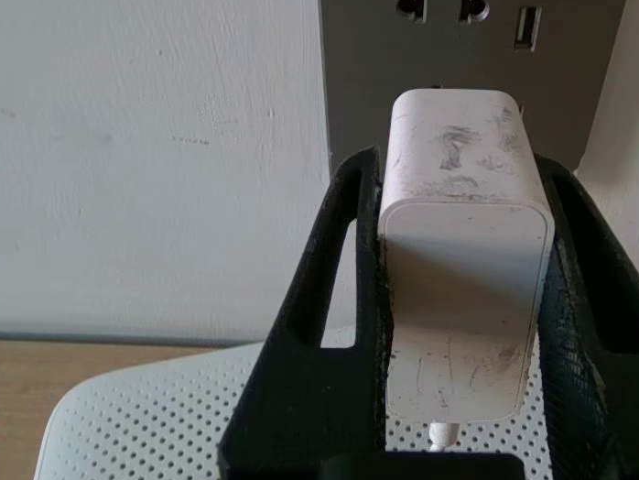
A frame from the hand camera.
**Question:** Looking at this picture, how long is the adapter? Round it.
**Answer:** 7cm

**Question:** I'd like to know the width of the adapter. Round it.
**Answer:** 3cm

**Question:** The adapter — depth? Round it.
**Answer:** 10cm

